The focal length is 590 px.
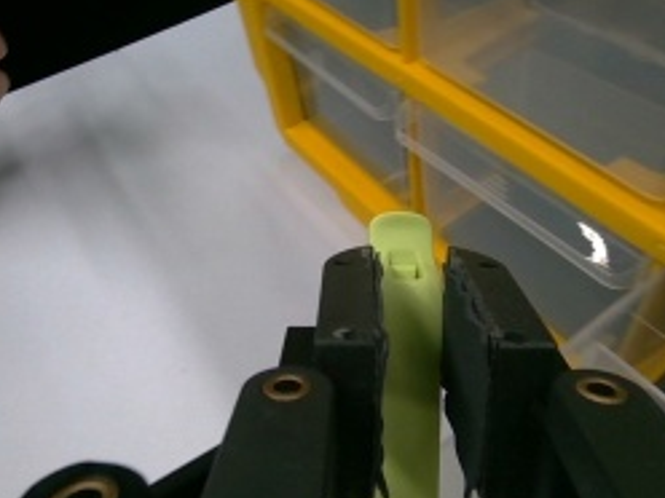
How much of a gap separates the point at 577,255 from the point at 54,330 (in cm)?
27.7

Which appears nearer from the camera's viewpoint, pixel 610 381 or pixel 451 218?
pixel 610 381

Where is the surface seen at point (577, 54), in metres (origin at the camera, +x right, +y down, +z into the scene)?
(0.070, -0.055, 0.163)

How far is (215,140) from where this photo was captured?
42.1cm

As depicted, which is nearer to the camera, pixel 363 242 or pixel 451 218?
pixel 451 218

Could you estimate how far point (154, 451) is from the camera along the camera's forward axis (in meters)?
0.271

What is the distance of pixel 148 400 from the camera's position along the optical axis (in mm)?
289

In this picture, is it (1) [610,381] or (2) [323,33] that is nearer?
(1) [610,381]

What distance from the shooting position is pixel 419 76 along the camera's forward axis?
228 millimetres

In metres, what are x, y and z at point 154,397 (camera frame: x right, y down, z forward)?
(-0.088, 0.074, 0.290)

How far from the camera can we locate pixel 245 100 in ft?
1.475

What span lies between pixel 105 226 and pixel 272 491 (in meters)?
0.358

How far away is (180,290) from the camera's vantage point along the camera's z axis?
0.332 m

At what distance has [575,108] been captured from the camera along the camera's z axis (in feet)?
0.568

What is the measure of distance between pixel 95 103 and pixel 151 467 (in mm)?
326

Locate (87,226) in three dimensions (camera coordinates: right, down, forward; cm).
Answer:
(-15.8, -1.5, 38.2)

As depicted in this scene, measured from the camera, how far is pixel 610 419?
2.40 inches

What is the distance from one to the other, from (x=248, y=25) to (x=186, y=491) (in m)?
0.315

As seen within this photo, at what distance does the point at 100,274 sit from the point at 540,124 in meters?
0.268

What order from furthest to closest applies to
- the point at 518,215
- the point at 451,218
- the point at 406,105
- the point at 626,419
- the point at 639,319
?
the point at 451,218, the point at 406,105, the point at 518,215, the point at 639,319, the point at 626,419

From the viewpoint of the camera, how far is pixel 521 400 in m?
0.071

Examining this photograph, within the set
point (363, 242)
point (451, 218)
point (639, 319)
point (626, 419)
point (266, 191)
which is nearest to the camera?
point (626, 419)

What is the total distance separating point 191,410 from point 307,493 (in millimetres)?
245
